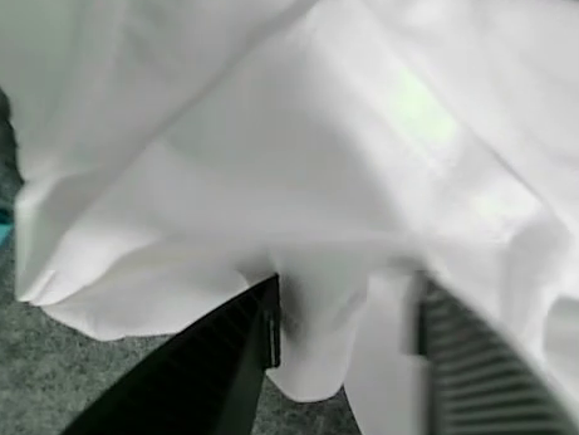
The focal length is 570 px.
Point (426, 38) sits thirteen centimetres from the camera.
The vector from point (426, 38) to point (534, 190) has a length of five centimetres.
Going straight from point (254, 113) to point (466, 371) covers seven centimetres.
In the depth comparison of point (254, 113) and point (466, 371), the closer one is point (466, 371).
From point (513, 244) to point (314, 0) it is eight centimetres.
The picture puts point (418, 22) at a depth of thirteen centimetres.
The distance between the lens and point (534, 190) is fourteen centimetres.
